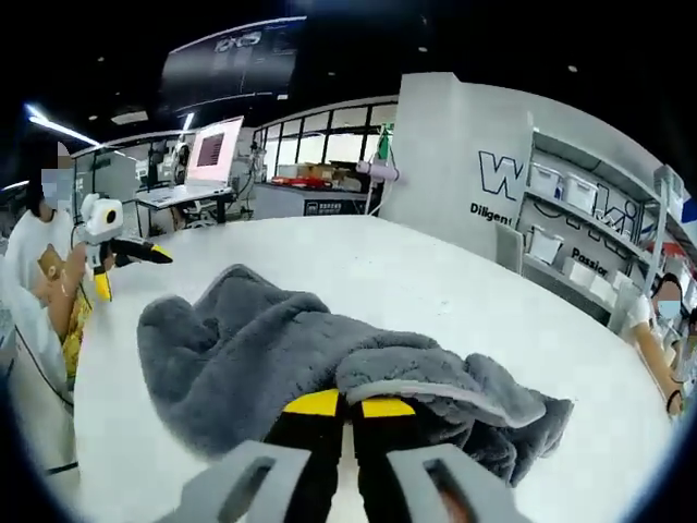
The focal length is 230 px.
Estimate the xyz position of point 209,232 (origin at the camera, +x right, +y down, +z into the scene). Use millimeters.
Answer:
(-434, -147, 603)

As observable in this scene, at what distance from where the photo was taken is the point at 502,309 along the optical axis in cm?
43.7

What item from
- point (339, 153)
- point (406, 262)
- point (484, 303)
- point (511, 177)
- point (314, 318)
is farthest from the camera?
point (339, 153)

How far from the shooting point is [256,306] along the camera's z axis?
10.36 inches

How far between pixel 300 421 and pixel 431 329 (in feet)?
0.997

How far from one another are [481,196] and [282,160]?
4.797m

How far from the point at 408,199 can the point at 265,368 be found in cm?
270.2

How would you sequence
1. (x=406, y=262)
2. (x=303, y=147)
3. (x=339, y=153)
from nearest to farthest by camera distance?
(x=406, y=262) < (x=339, y=153) < (x=303, y=147)

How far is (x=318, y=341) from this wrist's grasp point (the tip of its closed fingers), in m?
0.073

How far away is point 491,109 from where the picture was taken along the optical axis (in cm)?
160.3

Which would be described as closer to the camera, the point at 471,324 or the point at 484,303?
the point at 471,324

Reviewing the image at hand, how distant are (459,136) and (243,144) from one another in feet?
12.348

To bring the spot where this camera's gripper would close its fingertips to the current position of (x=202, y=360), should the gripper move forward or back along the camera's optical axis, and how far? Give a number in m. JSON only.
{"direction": "forward", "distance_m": 0.055}

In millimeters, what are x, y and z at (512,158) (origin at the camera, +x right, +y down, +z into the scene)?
(1710, -1276, 1689)

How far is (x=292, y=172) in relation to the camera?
2.527 meters

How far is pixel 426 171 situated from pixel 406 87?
1192mm

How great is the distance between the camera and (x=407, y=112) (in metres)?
2.166

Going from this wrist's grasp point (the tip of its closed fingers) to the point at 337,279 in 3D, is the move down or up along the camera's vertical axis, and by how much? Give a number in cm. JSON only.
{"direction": "up", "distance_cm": 5.6}

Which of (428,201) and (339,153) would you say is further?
(339,153)

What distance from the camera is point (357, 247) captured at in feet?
2.131

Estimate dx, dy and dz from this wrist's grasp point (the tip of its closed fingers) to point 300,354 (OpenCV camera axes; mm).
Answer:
(-53, 7, 54)

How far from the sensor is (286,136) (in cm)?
472.2

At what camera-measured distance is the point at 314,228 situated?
0.776 metres

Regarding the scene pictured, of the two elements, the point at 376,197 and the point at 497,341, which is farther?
the point at 376,197

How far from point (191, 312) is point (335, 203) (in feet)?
7.705

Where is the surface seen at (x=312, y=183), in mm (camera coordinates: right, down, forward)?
(-393, -1008, 2219)

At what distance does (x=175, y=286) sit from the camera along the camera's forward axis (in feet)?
1.061
